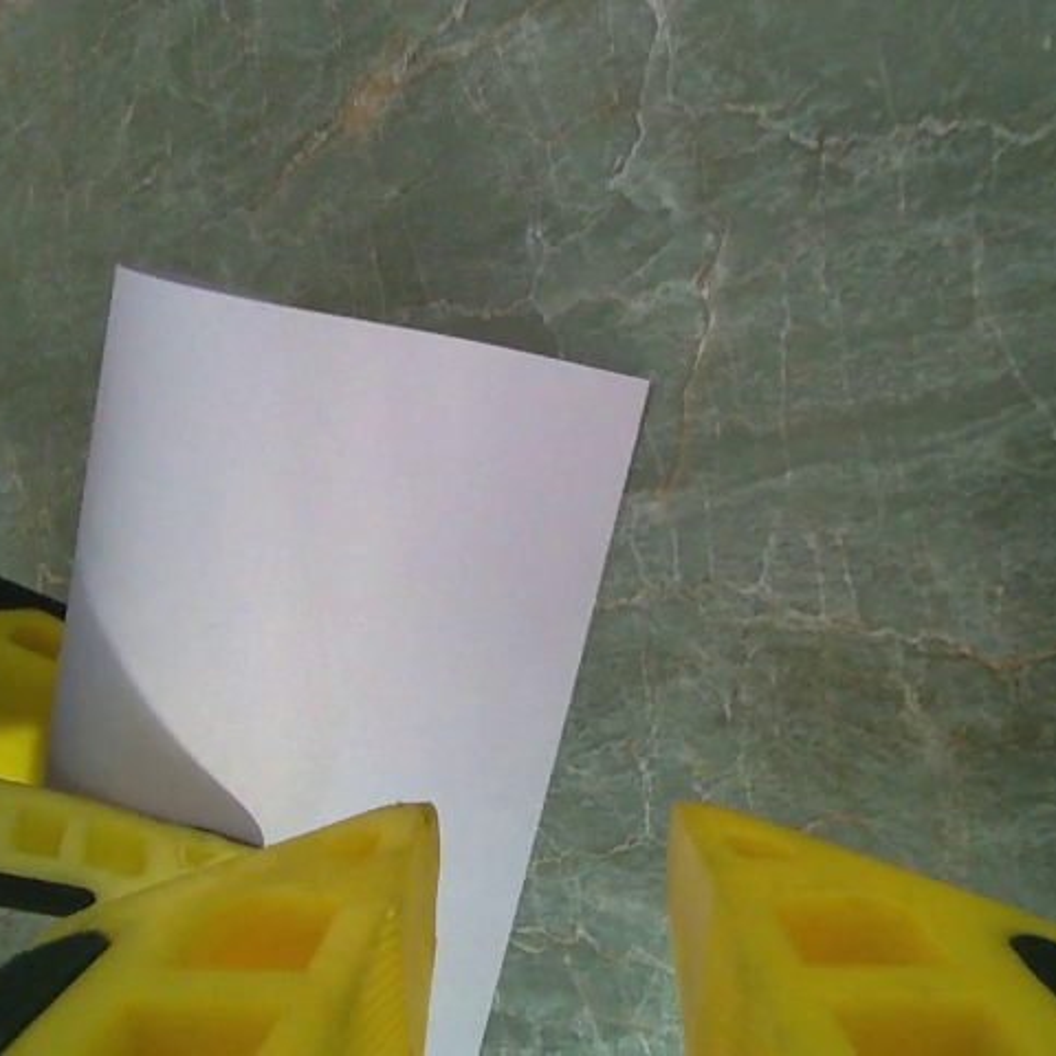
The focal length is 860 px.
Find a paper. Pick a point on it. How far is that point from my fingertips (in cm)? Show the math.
Where the fingertips would meet: at (555, 844), depth ~ 9.3 cm
Paper: at (346, 526), depth ~ 15.3 cm
Ahead = object depth - fingertip depth = 15.3 - 9.3 = 6.0 cm
Right of the fingertips ~ -3.7 cm
Down from the fingertips ~ -3.4 cm
Straight-line distance = sqrt(ahead**2 + right**2 + down**2) = sqrt(6.0**2 + (-3.7)**2 + (-3.4)**2) = 7.8 cm
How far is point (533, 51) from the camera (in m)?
0.152
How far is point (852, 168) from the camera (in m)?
0.124
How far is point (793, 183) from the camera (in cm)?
12.8
